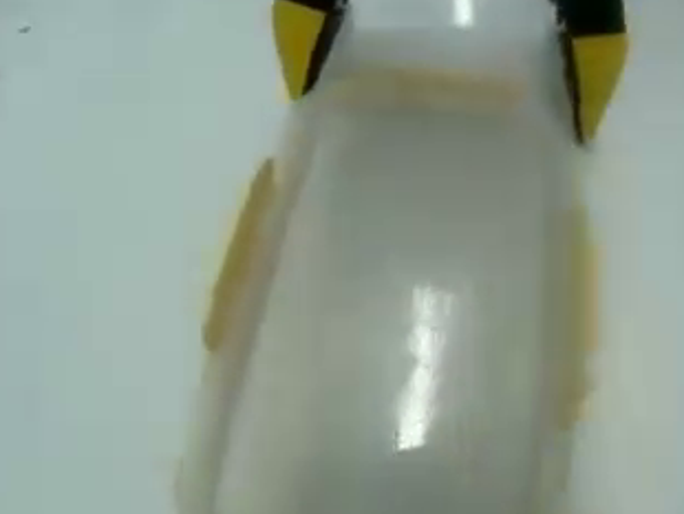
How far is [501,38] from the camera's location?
20.2 centimetres

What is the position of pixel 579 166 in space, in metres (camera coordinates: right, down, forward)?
(0.090, -0.037, 0.162)

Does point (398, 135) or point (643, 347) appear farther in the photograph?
point (398, 135)

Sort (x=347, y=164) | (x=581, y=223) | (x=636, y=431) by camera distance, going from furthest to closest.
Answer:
1. (x=347, y=164)
2. (x=581, y=223)
3. (x=636, y=431)

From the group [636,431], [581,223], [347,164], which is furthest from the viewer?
[347,164]

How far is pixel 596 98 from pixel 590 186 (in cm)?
3.4

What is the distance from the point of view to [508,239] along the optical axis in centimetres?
15.1

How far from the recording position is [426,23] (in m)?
0.212

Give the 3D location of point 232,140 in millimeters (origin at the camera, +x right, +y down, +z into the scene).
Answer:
(-46, -49, 188)

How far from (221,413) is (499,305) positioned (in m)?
0.093

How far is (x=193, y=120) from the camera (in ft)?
0.651

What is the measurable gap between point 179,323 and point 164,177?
6.7 cm

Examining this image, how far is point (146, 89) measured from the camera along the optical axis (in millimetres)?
217

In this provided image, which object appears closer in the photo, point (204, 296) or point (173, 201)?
point (204, 296)

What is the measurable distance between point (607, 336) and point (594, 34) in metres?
0.104

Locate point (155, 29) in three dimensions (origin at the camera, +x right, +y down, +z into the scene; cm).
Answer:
(-11.4, -14.1, 24.6)

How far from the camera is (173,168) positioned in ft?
0.610

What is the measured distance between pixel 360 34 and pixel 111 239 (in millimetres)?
148

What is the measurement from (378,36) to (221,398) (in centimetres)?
17.5

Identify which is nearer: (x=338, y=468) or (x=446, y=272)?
(x=338, y=468)

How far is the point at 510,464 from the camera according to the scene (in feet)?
0.386

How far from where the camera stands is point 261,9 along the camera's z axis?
236 millimetres

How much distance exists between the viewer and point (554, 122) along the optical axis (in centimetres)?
17.3
